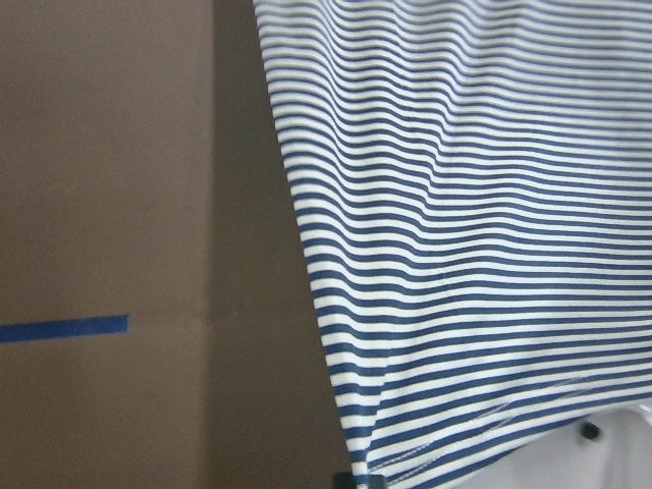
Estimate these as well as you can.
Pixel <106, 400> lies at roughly 9.9 inches from the camera.
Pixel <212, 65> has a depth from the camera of 10.4 inches.
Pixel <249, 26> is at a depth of 10.4 inches.
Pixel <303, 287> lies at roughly 10.5 inches from the camera.
